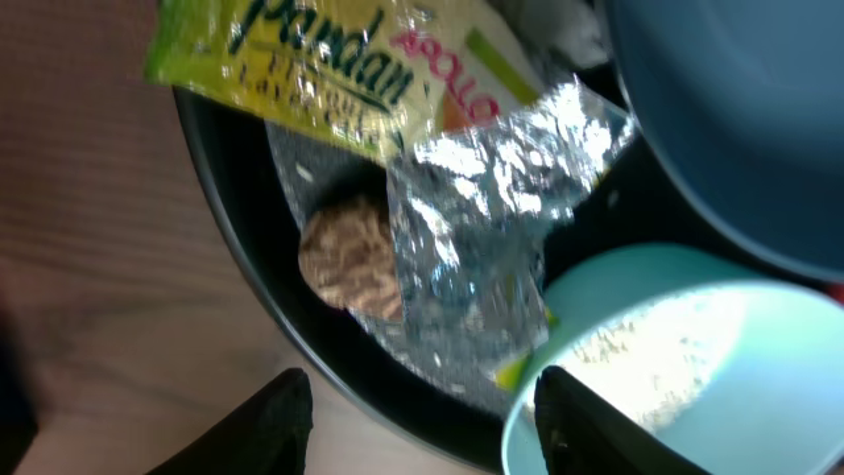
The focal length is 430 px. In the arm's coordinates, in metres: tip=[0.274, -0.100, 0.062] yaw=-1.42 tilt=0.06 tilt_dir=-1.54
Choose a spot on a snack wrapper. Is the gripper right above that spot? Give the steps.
Snack wrapper: at (373, 73)
Going straight down, the gripper lands at: (415, 289)
Gap right in the picture ≈ -0.010 m
Gap up in the picture ≈ 0.062 m
Picture right, in the arm's axes = (cos(yaw), sin(yaw)) = (cos(-1.42), sin(-1.42)) = (0.150, -0.989)
Picture up, in the arm's axes = (-sin(yaw), cos(yaw)) = (0.989, 0.150)
Move = gap right × picture right + gap up × picture up = -0.010 × (0.150, -0.989) + 0.062 × (0.989, 0.150) = (0.060, 0.019) m
Goal = tip + move = (0.274, -0.100) + (0.060, 0.019) = (0.334, -0.081) m
Distance to move = √(0.060² + 0.019²) = 0.063 m
Lined up (within 0.02 m)? 0.063 ≥ 0.02, so no
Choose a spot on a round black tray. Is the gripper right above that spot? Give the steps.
Round black tray: at (637, 211)
Going straight down, the gripper lands at: (415, 289)
Gap right in the picture ≈ 0.081 m
Gap up in the picture ≈ 0.013 m
Picture right, in the arm's axes = (cos(yaw), sin(yaw)) = (cos(-1.42), sin(-1.42)) = (0.150, -0.989)
Picture up, in the arm's axes = (-sin(yaw), cos(yaw)) = (0.989, 0.150)
Move = gap right × picture right + gap up × picture up = 0.081 × (0.150, -0.989) + 0.013 × (0.989, 0.150) = (0.025, -0.078) m
Goal = tip + move = (0.274, -0.100) + (0.025, -0.078) = (0.299, -0.178) m
Distance to move = √(0.025² + (-0.078)²) = 0.082 m
Lined up (within 0.02 m)? 0.082 ≥ 0.02, so no
